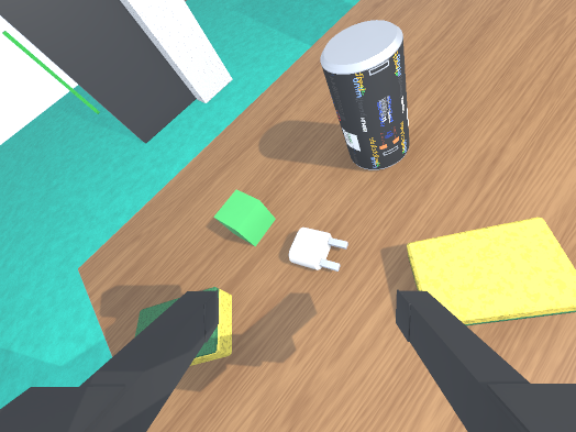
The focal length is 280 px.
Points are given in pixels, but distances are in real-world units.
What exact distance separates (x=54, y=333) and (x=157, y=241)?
5.013 ft

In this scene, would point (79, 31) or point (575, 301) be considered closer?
point (575, 301)

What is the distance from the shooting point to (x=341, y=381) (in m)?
0.206

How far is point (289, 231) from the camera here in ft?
0.974

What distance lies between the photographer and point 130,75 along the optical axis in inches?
73.71

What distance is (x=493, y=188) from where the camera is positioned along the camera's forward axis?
230 mm

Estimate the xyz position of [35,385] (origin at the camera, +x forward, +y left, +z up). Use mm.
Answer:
(1319, 1092, -739)

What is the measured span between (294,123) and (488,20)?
29.4 cm

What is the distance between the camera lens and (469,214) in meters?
0.227

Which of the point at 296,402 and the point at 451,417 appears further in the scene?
the point at 296,402

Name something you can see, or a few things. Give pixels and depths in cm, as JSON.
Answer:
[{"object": "sponge", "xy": [499, 273], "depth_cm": 17.6}, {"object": "cube", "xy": [245, 217], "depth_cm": 28.0}, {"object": "can", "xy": [369, 91], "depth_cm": 21.1}, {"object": "plug", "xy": [314, 248], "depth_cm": 24.9}]

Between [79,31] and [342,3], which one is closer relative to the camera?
[79,31]

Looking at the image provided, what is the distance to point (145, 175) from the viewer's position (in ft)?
6.208

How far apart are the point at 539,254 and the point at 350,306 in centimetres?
14.0

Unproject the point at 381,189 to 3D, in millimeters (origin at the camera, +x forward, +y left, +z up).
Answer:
(277, -98, 27)

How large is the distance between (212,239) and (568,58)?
0.438 metres

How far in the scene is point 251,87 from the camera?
6.465ft

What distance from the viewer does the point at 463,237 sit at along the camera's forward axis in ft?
0.646
